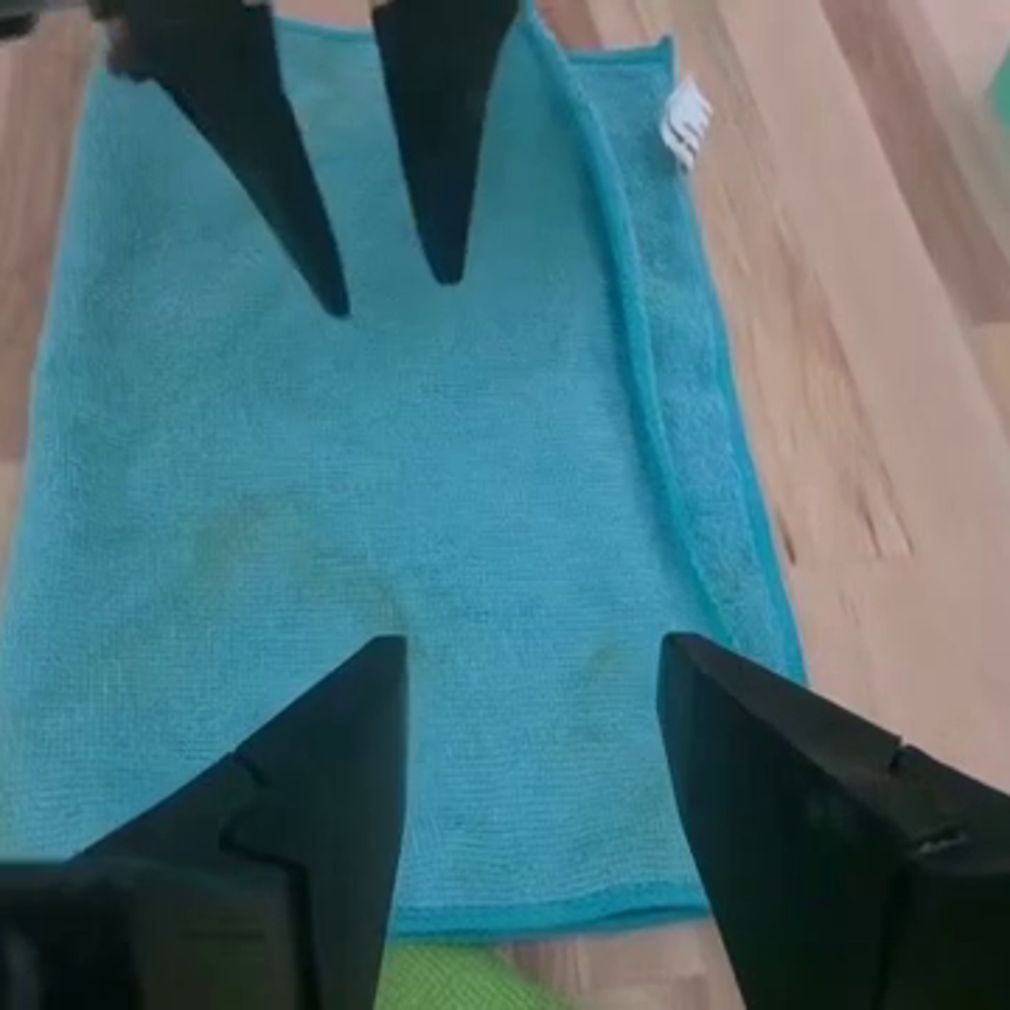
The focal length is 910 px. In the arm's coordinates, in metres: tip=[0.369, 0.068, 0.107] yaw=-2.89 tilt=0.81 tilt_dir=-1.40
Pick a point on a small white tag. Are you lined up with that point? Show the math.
Small white tag: at (683, 122)
Spot straight below the gripper: (442, 804)
Gap right in the image ≈ 0.084 m
Gap up in the image ≈ 0.233 m
Image right, in the arm's axes = (cos(yaw), sin(yaw)) = (cos(-2.89), sin(-2.89)) = (-0.969, -0.249)
Image up, in the arm's axes = (-sin(yaw), cos(yaw)) = (0.249, -0.969)
Move = gap right × image right + gap up × image up = 0.084 × (-0.969, -0.249) + 0.233 × (0.249, -0.969) = (-0.023, -0.247) m
New position = tip + move = (0.369, 0.068) + (-0.023, -0.247) = (0.346, -0.179) m
Length of the move = √((-0.023)² + (-0.247)²) = 0.248 m
Lined up (within 0.02 m)? 0.248 ≥ 0.02, so no
